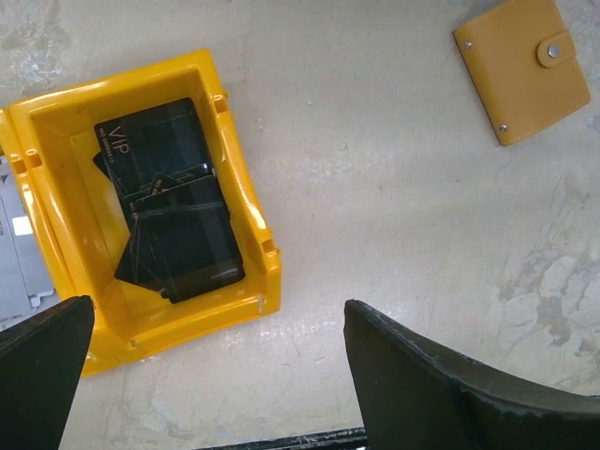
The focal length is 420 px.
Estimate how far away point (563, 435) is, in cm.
5.0
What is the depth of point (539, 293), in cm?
37.0
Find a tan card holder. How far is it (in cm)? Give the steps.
Pixel: (517, 46)
Opposite edges: (475, 87), (573, 45)
Span in pixels = √((573 − 475)² + (87 − 45)²) = 107 px
Physical span ≈ 8.0 cm
Distance from the camera = focal length × physical span ÷ span in pixels = 420 × 8.0 ÷ 107 = 31.4 cm
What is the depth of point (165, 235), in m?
0.306
